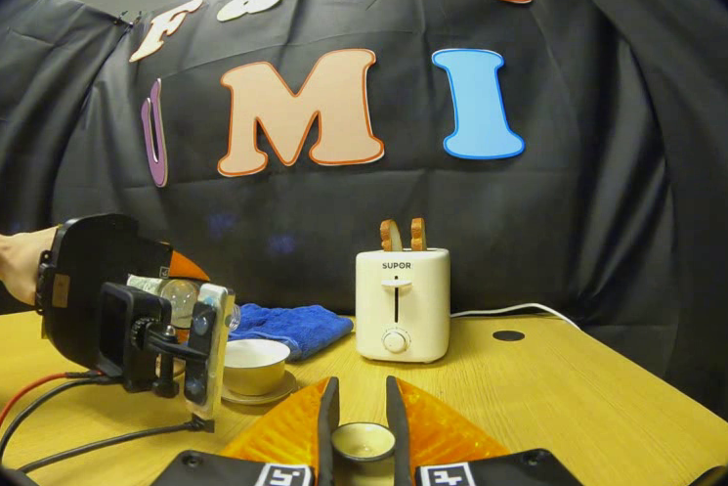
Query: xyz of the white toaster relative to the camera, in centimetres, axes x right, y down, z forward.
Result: [4.7, 4.2, 39.6]
